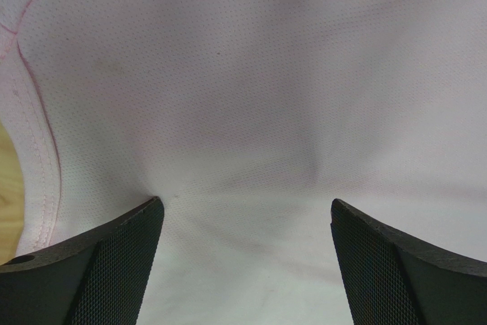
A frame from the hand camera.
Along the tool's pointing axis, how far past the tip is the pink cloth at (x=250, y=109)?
Close to 23 millimeters.
